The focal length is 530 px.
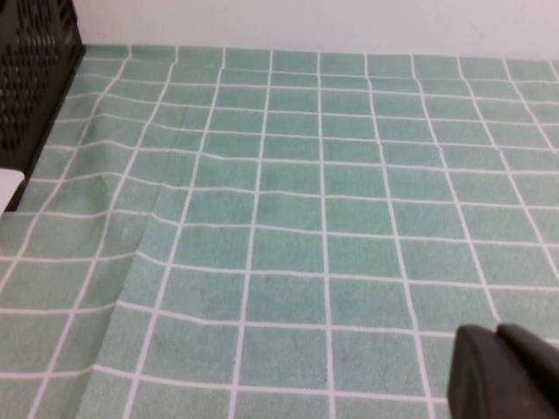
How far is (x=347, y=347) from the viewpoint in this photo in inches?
11.06

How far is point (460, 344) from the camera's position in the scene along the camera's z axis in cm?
10.9

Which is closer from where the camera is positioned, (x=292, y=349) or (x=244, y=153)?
(x=292, y=349)

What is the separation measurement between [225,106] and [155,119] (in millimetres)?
58

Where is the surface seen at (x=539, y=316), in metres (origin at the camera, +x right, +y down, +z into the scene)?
(0.145, 0.060, 0.303)

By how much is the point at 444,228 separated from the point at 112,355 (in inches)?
8.52

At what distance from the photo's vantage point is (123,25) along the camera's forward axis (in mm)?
500

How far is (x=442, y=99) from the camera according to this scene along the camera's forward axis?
46.9 centimetres

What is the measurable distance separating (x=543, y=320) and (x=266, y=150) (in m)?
0.216

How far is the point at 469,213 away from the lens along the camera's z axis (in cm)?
36.3

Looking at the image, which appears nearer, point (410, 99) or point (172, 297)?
point (172, 297)

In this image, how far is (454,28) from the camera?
0.506m

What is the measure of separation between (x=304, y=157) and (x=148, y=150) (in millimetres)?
116

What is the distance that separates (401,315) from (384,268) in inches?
1.34

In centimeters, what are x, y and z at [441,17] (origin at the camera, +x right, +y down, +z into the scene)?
(14.9, -17.7, 49.9)

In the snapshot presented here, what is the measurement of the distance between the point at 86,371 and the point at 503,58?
46.6 cm

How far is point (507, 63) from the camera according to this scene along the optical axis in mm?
520

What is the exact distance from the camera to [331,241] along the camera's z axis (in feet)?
1.105

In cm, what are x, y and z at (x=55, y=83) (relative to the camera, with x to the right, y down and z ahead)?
(-18.0, -10.1, 43.2)

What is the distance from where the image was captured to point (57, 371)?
26.3 centimetres
